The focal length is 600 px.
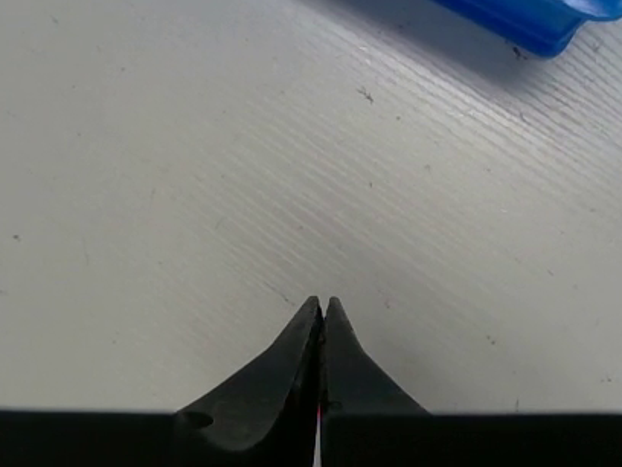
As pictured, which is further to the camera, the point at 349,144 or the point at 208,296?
the point at 208,296

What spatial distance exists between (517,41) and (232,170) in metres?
0.128

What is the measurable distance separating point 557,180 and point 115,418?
9.07 inches

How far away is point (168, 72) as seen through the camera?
26.3 cm

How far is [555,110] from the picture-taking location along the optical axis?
231mm

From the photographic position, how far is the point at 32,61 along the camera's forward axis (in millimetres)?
276

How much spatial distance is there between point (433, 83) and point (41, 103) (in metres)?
0.175

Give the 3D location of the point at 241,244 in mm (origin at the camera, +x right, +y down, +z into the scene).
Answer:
(-30, 5, 265)

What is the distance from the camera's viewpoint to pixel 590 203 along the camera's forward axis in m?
0.232

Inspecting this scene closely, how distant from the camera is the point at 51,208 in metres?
0.283

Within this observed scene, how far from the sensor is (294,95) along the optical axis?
0.829 ft

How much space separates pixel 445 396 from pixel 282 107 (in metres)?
0.142

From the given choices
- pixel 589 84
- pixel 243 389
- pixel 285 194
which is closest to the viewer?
pixel 243 389

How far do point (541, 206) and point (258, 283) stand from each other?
0.124 metres

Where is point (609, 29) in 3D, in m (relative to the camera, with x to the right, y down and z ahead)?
(0.115, -0.079, 0.224)

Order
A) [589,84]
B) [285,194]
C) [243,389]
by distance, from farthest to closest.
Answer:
[285,194] > [589,84] > [243,389]

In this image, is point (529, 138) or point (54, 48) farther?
point (54, 48)

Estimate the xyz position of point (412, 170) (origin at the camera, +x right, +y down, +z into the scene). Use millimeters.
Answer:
(42, -26, 246)

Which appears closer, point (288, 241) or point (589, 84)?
point (589, 84)

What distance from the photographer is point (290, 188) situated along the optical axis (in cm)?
25.8

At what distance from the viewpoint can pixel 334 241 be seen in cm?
25.6

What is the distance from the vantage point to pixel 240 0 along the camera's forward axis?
0.830 ft
